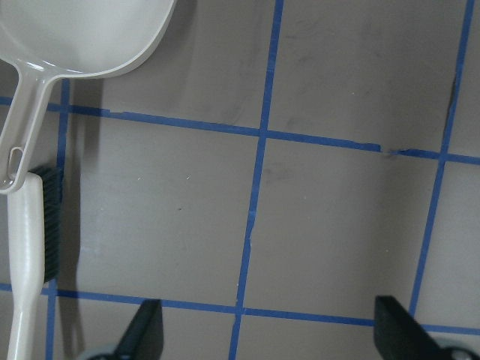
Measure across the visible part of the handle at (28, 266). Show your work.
Real size ~ 3.6 cm
Edge pixels: (10, 266), (43, 266)
Size in the image = 43 - 10 = 33 px
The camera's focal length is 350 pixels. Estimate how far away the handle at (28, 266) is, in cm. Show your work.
Depth = focal length * real size / size in the image = 350 * 3.6 / 33 = 38.2 cm
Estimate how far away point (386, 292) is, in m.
0.471
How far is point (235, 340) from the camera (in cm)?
47.0
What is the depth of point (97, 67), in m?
0.414
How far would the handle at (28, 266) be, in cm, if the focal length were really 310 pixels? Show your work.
Depth = focal length * real size / size in the image = 310 * 3.6 / 33 = 33.8 cm
